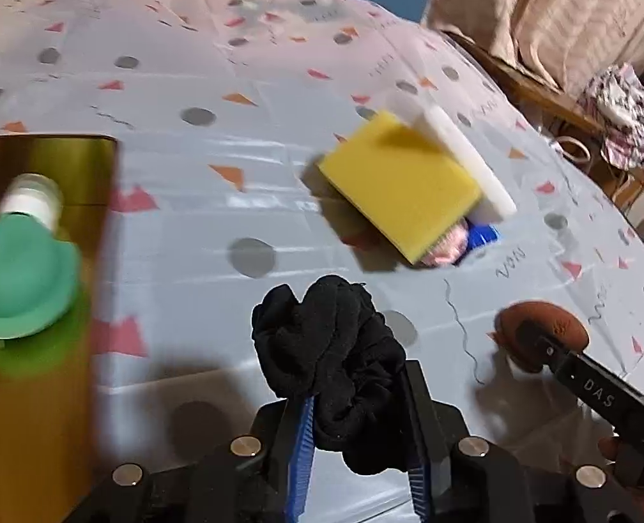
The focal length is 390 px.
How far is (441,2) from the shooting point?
1.012 metres

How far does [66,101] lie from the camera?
275 mm

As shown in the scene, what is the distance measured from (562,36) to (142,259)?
1451 mm

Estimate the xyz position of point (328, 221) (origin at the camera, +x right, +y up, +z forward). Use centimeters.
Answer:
(0.4, 2.9, 28.1)

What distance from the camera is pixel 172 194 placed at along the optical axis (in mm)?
245

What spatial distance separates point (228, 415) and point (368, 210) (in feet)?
0.516

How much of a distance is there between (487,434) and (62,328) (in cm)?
24.5

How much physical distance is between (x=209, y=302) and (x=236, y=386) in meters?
0.049

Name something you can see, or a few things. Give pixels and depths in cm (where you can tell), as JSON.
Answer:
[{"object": "green-capped bottle", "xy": [13, 278]}, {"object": "black scrunchie", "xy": [332, 352], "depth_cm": 9.5}, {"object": "gold-lined box", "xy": [16, 396]}]

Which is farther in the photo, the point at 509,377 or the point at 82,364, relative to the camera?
the point at 509,377

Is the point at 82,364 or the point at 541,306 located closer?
the point at 82,364

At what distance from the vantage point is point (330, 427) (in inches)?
3.79

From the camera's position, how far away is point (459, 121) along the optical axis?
49.3 cm

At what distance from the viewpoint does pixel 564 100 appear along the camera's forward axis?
1.043m

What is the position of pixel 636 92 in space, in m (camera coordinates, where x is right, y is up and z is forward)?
(1.371, 0.773, 1.206)

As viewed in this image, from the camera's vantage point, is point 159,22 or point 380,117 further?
point 159,22

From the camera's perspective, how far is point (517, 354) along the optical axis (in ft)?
0.852

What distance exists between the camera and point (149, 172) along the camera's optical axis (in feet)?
0.823
